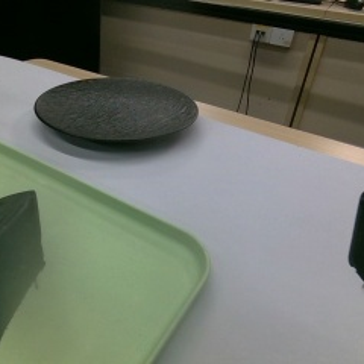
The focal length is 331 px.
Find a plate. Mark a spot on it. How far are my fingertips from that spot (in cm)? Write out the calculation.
Where the fingertips would meet: at (190, 201), depth ≈ 11.2 cm
Plate: at (114, 111), depth ≈ 44.7 cm
Forward = object depth − fingertip depth = 44.7 − 11.2 = 33.5 cm
Right of the fingertips ≈ -7.7 cm
Down from the fingertips ≈ -10.2 cm
Distance = √(forward² + right² + down²) = √(33.5² + (-7.7)² + (-10.2)²) = 35.9 cm
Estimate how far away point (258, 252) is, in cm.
26.1
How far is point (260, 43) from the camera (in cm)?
140.9
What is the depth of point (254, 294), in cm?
22.8
